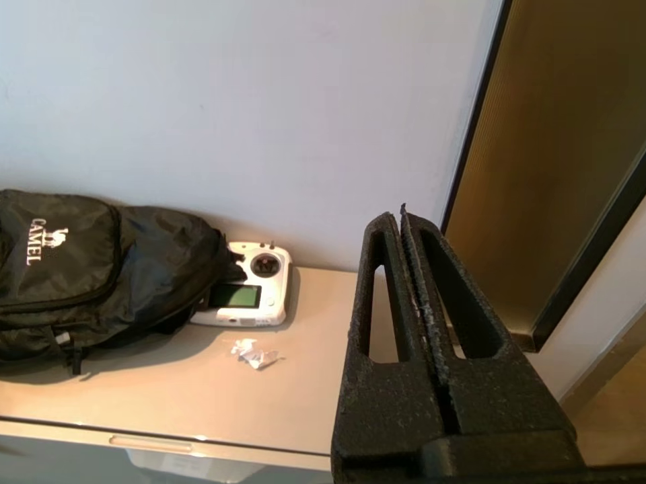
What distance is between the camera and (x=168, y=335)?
0.68 m

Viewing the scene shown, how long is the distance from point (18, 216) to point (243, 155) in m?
0.39

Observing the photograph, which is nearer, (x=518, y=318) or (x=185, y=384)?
(x=185, y=384)

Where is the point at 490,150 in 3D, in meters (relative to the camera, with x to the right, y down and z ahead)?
(0.240, -0.131, 0.611)

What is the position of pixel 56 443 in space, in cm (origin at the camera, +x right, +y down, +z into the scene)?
(-37.1, 28.2, 61.3)

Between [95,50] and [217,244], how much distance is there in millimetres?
324

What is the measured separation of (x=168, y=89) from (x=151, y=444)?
494 millimetres

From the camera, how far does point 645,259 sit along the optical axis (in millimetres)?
710

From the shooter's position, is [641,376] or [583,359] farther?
[641,376]

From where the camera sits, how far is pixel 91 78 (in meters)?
0.61

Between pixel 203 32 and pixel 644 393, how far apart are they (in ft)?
6.04

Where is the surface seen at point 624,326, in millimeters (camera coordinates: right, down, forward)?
(628, 176, 869)

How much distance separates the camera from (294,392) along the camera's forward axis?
659 mm

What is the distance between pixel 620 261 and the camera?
0.72 meters

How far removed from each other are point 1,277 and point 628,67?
36.22 inches

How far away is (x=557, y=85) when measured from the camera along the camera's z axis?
0.53m

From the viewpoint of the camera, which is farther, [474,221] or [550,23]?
[474,221]

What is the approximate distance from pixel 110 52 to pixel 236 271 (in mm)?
374

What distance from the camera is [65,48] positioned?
582mm

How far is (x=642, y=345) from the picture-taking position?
89.1 centimetres

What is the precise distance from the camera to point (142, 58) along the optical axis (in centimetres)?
57.9

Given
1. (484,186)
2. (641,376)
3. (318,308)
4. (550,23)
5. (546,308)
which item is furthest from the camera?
(641,376)

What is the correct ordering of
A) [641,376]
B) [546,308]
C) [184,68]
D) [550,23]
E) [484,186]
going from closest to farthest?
[550,23] < [184,68] < [484,186] < [546,308] < [641,376]
